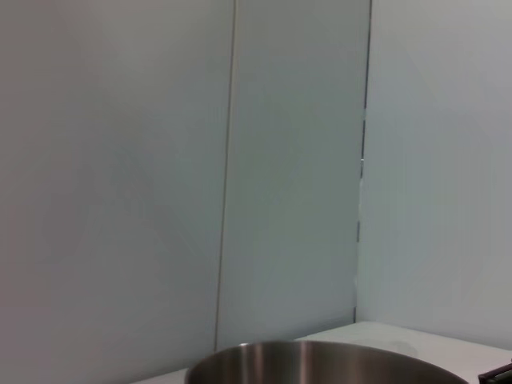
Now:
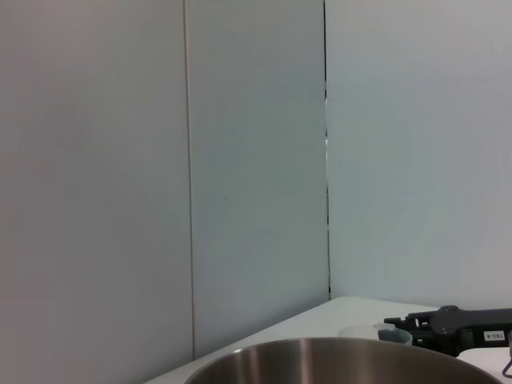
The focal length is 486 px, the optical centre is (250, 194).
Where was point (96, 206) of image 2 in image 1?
[138, 211]
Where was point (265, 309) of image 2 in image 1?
[287, 323]
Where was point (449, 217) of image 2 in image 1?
[475, 251]
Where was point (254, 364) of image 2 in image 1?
[258, 359]
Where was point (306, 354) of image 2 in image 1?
[306, 356]
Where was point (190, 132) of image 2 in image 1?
[227, 152]
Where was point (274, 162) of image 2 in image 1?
[305, 185]
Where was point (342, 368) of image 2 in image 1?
[337, 372]
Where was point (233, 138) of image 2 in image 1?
[267, 160]
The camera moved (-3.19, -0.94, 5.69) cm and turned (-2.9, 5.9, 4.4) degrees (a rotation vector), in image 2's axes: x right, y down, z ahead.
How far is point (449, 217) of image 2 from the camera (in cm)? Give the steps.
Match in image 1: (475, 251)
Lens distortion: small
With the camera's turn undone = (475, 251) rotated by (2.9, -5.9, -4.4) degrees = (419, 210)
Disparity in x = 419 - 449 = -30 px
Pixels from centre = 419 - 250 = 169 px
Depth = (focal length × move right - pixels from centre × move ahead) / disparity = (486 × (-3.19) - 169 × 5.69) / (-30) = (-1550.34 - 961.61) / (-30) = -2511.95 / (-30) = 83.7 cm
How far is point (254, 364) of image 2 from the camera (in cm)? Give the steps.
Match in image 1: (258, 359)
Lens distortion: small
With the camera's turn undone = (258, 359) rotated by (2.9, -5.9, -4.4) degrees = (220, 333)
Disparity in x = 220 - 254 = -34 px
Pixels from centre = 220 - 250 = -30 px
Depth = (focal length × move right - pixels from centre × move ahead) / disparity = (486 × (-3.19) - (-30) × 5.69) / (-34) = (-1550.34 - (-170.7)) / (-34) = -1379.64 / (-34) = 40.6 cm
